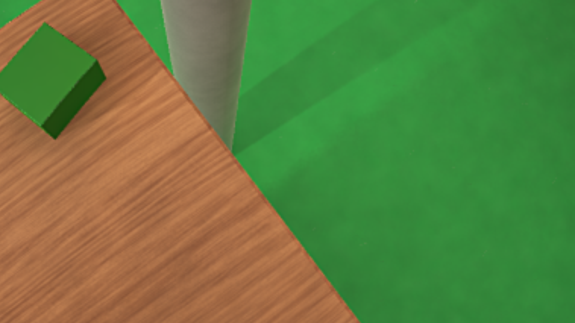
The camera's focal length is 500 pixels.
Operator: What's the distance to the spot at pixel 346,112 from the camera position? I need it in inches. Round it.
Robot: 41
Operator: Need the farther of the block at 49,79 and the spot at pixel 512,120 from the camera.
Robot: spot at pixel 512,120
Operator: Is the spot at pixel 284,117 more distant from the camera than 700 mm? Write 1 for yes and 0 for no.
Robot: 1
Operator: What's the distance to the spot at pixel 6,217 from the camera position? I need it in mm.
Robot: 201
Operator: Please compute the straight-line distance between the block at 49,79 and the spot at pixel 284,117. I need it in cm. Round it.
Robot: 84
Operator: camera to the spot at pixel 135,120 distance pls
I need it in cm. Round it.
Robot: 22
